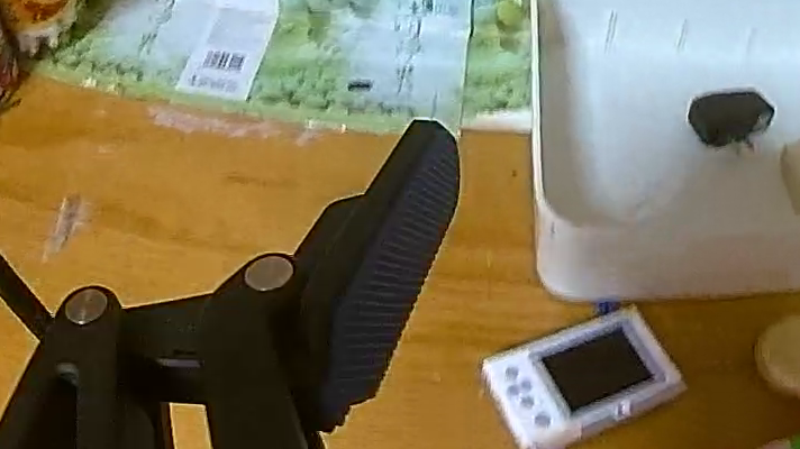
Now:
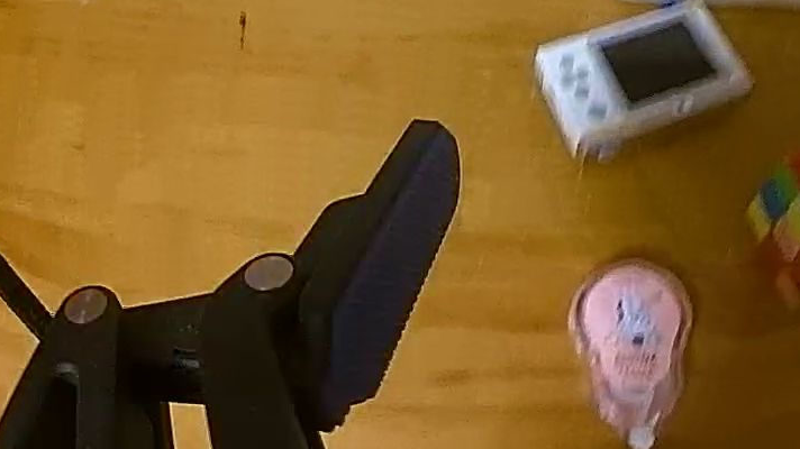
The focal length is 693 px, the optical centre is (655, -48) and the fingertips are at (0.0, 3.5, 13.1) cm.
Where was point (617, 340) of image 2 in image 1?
out of view
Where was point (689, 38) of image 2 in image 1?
[626, 343]
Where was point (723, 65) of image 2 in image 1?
[658, 369]
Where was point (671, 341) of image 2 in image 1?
out of view
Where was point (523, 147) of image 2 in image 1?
[474, 445]
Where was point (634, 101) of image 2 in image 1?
[576, 409]
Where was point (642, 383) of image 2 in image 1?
out of view
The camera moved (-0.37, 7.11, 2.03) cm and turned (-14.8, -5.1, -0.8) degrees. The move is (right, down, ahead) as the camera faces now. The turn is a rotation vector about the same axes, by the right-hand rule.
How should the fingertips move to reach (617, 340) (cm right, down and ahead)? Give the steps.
In image 1: out of view, so can't triangulate
Depth by eye ~ 23.2 cm
Right of the camera ~ -1.4 cm
Down from the camera ~ 14.7 cm
From the fingertips = (right, down, depth) - fingertips = (-1.4, 14.7, 23.2) - (0.0, 3.5, 13.1) = (-1.4, 11.2, 10.1) cm
Is that point where the fingertips would close? no
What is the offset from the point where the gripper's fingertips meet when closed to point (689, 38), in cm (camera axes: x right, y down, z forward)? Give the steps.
In image 1: (626, 343)
Lens distortion: too large to triangulate
Depth by eye ~ 32.5 cm
Right of the camera = (x - centre x) * depth / focal length = (689 - 655) * 32.5 / 693 = 1.6 cm
Down from the camera = (y - centre y) * depth / focal length = (38 - (-48)) * 32.5 / 693 = 4.0 cm
From the fingertips = (right, down, depth) - fingertips = (1.6, 4.0, 32.5) - (0.0, 3.5, 13.1) = (1.6, 0.5, 19.4) cm
Is that point where the fingertips would close? no
